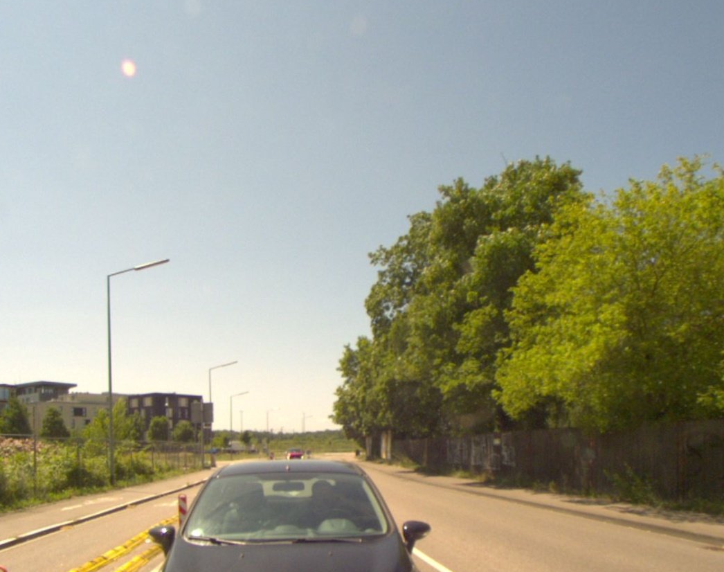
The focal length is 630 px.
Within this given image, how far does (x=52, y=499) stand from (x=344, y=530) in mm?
15807

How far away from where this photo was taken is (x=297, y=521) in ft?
18.5

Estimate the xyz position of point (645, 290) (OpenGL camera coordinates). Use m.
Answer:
(6.73, -0.26, -16.40)

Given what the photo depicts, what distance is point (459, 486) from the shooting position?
23702mm

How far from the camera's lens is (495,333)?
24814 millimetres

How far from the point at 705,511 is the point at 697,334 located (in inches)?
152

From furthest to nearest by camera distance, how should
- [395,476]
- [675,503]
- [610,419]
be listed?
1. [395,476]
2. [610,419]
3. [675,503]

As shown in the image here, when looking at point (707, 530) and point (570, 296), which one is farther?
point (570, 296)

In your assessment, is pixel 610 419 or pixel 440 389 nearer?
pixel 610 419

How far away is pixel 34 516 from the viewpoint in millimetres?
14054

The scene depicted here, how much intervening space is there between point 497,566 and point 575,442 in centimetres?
1260

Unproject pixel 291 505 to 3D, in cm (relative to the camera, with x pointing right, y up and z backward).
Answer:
(-50, -153, -423)

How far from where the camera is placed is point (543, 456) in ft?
71.5

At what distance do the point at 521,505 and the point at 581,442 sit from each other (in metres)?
3.51

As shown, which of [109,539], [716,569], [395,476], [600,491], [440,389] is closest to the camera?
[716,569]

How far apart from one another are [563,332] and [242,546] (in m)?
14.9

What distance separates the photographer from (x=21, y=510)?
14.6 m

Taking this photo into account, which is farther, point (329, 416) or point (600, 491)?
point (329, 416)

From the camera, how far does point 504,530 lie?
1231 cm

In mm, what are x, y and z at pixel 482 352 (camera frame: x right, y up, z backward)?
(4354, -2522, -23872)

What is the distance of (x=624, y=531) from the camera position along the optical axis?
12.6 meters

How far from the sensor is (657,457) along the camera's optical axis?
15.9 meters

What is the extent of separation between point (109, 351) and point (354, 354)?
138 ft
